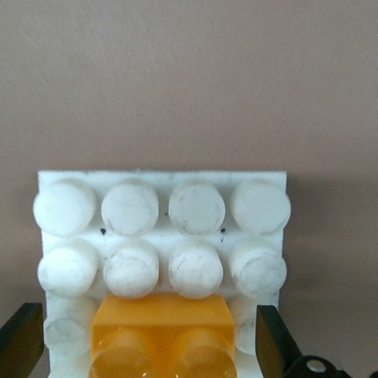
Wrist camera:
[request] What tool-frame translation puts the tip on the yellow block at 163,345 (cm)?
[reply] 1 cm right, 1 cm down, 1 cm back
